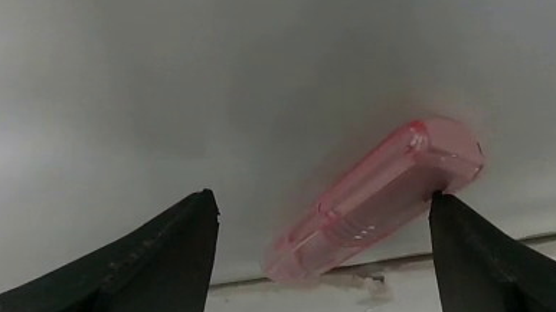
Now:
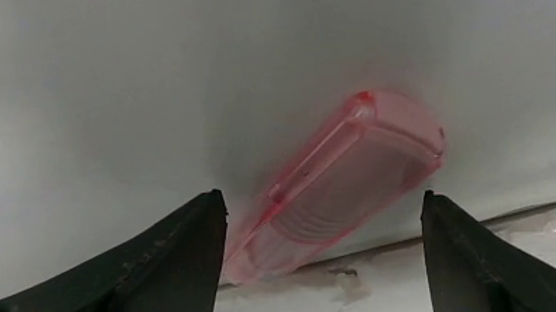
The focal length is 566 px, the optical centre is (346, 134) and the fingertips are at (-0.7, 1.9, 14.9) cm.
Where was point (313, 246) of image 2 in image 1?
[351, 252]
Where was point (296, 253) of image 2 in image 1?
[336, 257]
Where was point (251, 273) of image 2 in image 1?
[296, 273]
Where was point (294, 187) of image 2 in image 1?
[346, 201]
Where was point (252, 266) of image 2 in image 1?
[300, 267]
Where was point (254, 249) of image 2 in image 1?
[304, 252]
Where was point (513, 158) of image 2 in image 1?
[540, 183]
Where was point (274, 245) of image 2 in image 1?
[323, 250]
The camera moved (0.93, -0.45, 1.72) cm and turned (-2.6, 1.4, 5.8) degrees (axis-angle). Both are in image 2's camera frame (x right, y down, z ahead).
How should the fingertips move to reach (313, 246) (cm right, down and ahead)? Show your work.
Match in image 1: (351, 252)
Lens distortion: small
Corrected for the turn = (351, 252) rotated by (2.6, -1.4, -5.8) degrees = (348, 225)
Disparity in x = 348 - 313 = 35 px
Pixels from centre = 348 - 346 = 2 px
Depth = (focal length · move right - pixels from centre · move ahead) / disparity = (566 · 0.93 - 2 · 1.72) / 35 = (526.38 - 3.44) / 35 = 522.94 / 35 = 14.9 cm
Right of the camera = (x - centre x) · depth / focal length = (313 - 346) · 14.9 / 566 = -0.9 cm
Down from the camera = (y - centre y) · depth / focal length = (246 - 134) · 14.9 / 566 = 2.9 cm
From the fingertips = (right, down, depth) - fingertips = (-0.9, 2.9, 14.9) - (-0.7, 1.9, 14.9) = (-0.2, 1.0, 0.0) cm
Is that point where the fingertips would close? yes
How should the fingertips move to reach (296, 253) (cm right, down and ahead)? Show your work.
Match in image 1: (336, 257)
Lens distortion: small
Corrected for the turn = (336, 257) rotated by (2.6, -1.4, -5.8) degrees = (333, 232)
Disparity in x = 333 - 296 = 37 px
Pixels from centre = 333 - 346 = -13 px
Depth = (focal length · move right - pixels from centre · move ahead) / disparity = (566 · 0.93 - (-13) · 1.72) / 37 = (526.38 - (-22.36)) / 37 = 548.74 / 37 = 14.8 cm
Right of the camera = (x - centre x) · depth / focal length = (296 - 346) · 14.8 / 566 = -1.3 cm
Down from the camera = (y - centre y) · depth / focal length = (253 - 134) · 14.8 / 566 = 3.1 cm
From the fingertips = (right, down, depth) - fingertips = (-1.3, 3.1, 14.8) - (-0.7, 1.9, 14.9) = (-0.6, 1.2, -0.1) cm
Is that point where the fingertips would close? yes
